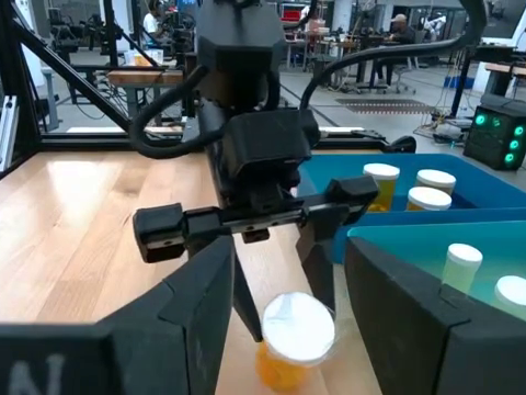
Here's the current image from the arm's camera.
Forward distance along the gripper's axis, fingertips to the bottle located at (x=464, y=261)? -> Roughly 16.1cm.
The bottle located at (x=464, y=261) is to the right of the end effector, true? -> Yep.
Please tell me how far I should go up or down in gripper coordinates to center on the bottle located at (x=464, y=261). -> 9.8cm down.
